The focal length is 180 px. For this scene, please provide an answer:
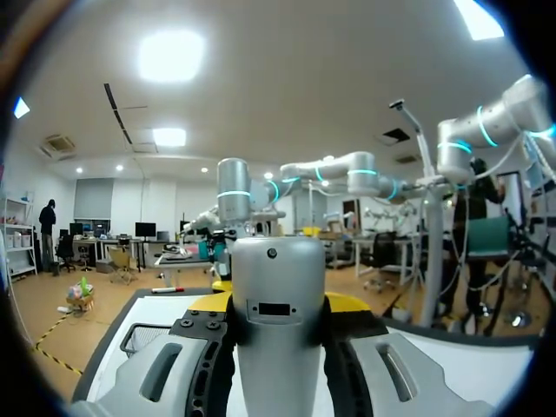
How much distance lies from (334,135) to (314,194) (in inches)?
100.50

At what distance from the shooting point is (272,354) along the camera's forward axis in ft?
0.229

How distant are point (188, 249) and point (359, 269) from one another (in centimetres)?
308.9

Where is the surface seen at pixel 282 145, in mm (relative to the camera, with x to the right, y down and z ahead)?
(6, -1363, 3420)

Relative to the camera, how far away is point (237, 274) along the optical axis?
0.270 feet

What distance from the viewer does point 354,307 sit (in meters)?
0.081

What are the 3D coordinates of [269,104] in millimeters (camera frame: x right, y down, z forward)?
(-171, -1483, 2148)

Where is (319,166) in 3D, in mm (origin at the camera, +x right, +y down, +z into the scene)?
(170, -227, 821)

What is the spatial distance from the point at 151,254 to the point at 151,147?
8.745ft

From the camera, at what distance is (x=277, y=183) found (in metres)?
0.855

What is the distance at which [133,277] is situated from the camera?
9.003 feet

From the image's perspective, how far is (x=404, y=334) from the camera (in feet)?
0.875

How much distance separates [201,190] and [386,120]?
4533 millimetres

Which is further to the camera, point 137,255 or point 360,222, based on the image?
point 360,222

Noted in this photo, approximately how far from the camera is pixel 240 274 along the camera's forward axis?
81 millimetres

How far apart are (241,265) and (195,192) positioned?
16.524 ft

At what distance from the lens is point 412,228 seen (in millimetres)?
3400

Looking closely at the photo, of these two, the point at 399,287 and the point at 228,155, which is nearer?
the point at 399,287

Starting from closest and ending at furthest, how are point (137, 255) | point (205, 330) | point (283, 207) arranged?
point (205, 330) < point (137, 255) < point (283, 207)

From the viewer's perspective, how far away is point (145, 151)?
9.596ft

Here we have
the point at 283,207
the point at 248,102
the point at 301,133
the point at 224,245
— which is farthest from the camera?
the point at 283,207

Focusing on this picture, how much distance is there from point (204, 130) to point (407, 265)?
4195 millimetres

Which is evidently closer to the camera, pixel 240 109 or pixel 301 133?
pixel 240 109
